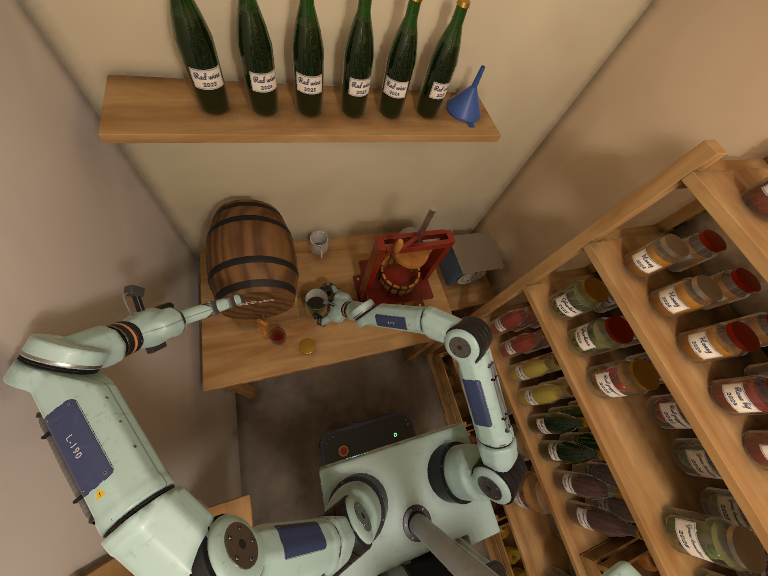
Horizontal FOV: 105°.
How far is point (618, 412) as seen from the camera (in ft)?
2.827

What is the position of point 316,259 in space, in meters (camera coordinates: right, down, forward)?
(-0.315, -0.133, 1.371)

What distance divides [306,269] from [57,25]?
922mm

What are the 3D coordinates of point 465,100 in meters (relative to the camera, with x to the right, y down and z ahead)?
(0.237, -0.546, 0.855)

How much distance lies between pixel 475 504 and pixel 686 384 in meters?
0.672

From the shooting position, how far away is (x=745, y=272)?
675mm

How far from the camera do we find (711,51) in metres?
0.748

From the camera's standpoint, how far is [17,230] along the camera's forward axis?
1.541 feet

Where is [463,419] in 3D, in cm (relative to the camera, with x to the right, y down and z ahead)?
(47.5, 78.6, 175.5)

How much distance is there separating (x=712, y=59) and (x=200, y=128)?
127.5 centimetres

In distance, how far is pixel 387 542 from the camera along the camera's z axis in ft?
2.778

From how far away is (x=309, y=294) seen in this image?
3.894 ft

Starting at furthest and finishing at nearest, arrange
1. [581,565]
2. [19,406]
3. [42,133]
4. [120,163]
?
[581,565]
[120,163]
[42,133]
[19,406]

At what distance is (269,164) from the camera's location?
1009 mm

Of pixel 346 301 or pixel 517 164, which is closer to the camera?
pixel 346 301

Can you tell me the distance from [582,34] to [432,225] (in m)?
0.923

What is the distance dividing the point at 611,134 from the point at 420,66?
694 mm

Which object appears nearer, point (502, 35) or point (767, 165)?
point (767, 165)

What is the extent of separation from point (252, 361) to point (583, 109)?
5.077 ft

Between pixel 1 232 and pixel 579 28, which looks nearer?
pixel 1 232

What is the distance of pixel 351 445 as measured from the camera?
4.738 ft

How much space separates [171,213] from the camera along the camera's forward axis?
3.579 ft

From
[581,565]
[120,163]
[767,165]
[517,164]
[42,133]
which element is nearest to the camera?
[42,133]
